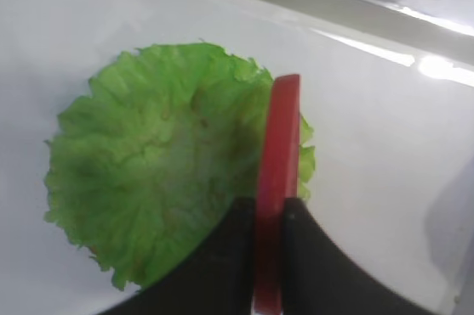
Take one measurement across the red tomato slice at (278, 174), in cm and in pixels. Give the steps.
True size ≈ 7.0 cm
Edges: (261, 313), (291, 75)
Apparent size = sqrt((291 - 261)^2 + (313 - 75)^2) = 240 px
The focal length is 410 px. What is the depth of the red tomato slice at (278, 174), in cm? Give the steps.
Depth = focal length * true size / apparent size = 410 * 7.0 / 240 = 12.0 cm
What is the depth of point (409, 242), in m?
0.223
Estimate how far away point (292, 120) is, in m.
0.119
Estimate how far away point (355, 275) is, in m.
0.076
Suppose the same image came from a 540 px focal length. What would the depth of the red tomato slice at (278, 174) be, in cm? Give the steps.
Depth = focal length * true size / apparent size = 540 * 7.0 / 240 = 15.8 cm
